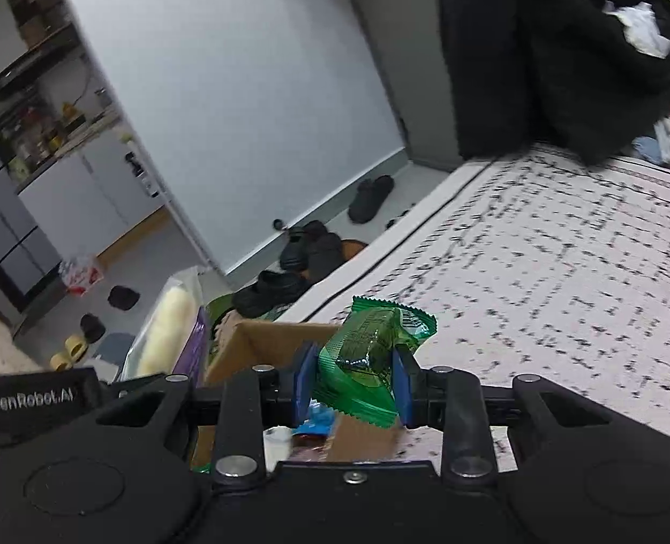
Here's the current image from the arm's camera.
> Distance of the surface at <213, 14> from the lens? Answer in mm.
The surface at <213, 14> has a depth from the camera of 1073 millimeters.
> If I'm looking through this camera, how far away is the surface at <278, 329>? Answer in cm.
Relative to the camera, the surface at <278, 329> sits at a depth of 36.0 centimeters.
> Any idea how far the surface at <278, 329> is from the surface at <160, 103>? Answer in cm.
distance from the surface at <278, 329> to the surface at <160, 103> is roughly 108.0 centimeters
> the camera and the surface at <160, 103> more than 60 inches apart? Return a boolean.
false
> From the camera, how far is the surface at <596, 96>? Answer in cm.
The surface at <596, 96> lies at roughly 42.0 centimeters from the camera.
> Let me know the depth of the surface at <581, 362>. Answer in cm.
The surface at <581, 362> appears at a camera distance of 29.0 centimeters.
